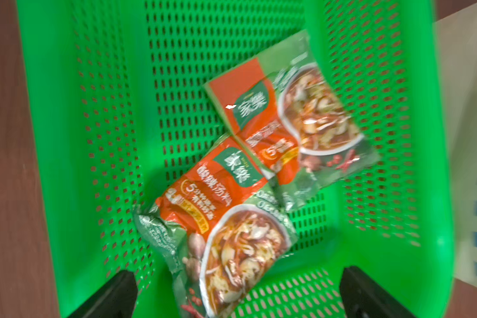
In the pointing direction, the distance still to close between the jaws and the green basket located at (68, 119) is 5.2 centimeters.
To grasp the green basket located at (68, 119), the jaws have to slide left.
